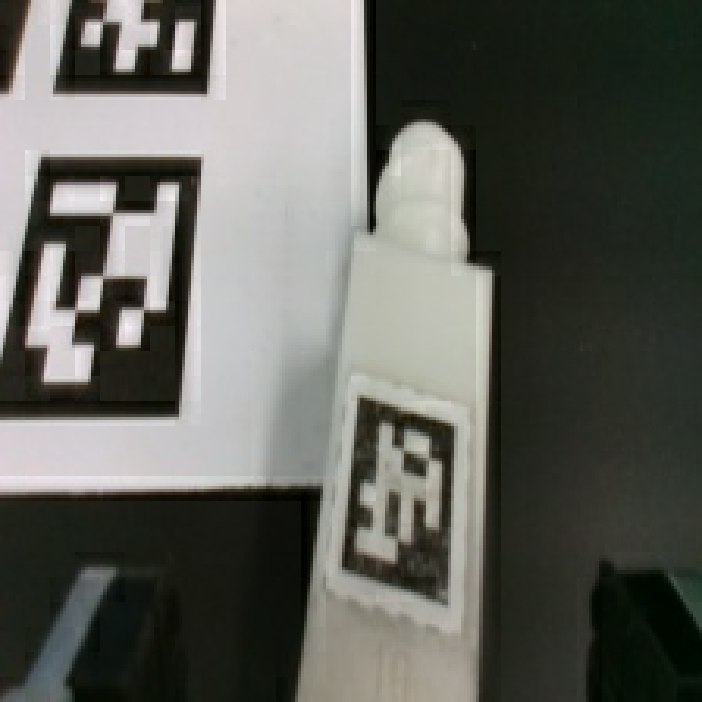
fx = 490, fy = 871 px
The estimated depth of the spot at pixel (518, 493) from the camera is 12.2cm.
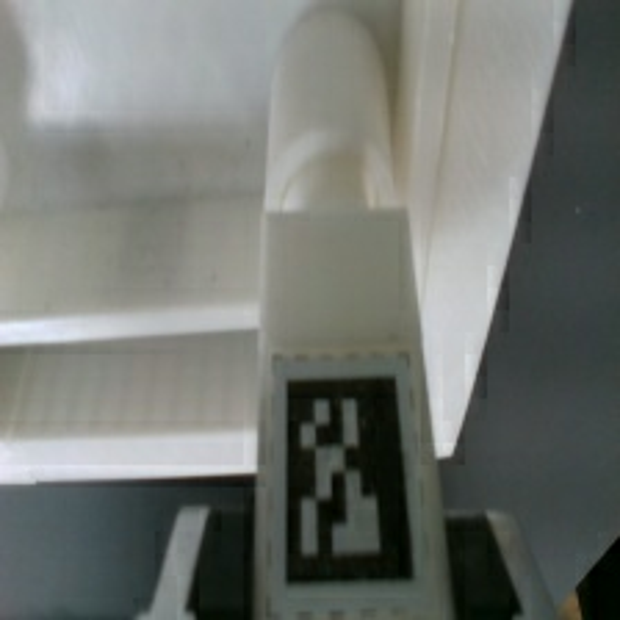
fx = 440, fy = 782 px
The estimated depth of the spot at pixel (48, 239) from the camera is 14.4cm.
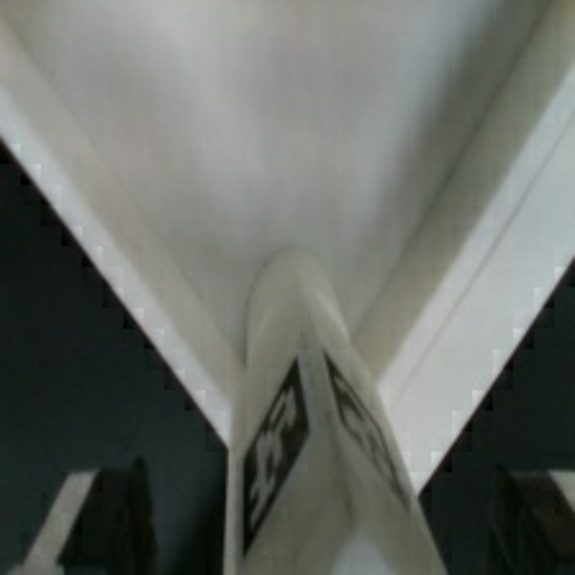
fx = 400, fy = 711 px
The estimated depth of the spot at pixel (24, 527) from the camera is 15.9cm.
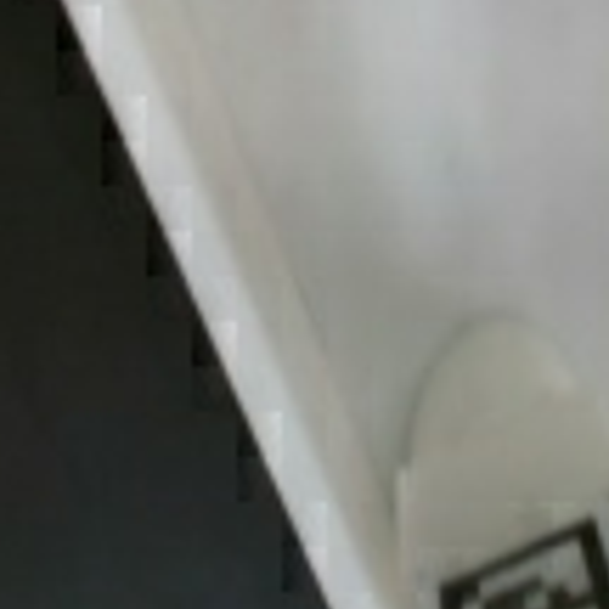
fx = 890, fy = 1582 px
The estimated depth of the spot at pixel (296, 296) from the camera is 15.5cm.
